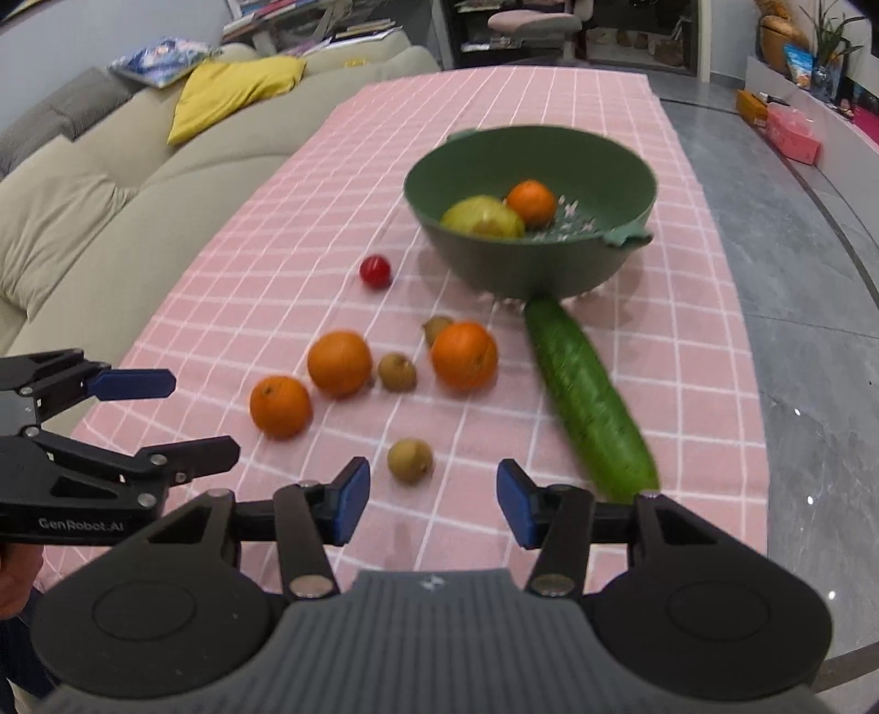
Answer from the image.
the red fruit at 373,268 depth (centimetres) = 33.8
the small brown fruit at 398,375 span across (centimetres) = 2.6
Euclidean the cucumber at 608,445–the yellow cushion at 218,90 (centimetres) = 143.7
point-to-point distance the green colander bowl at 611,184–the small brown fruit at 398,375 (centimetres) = 25.0
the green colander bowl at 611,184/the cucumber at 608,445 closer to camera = cucumber
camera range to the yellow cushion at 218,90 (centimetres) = 95.3
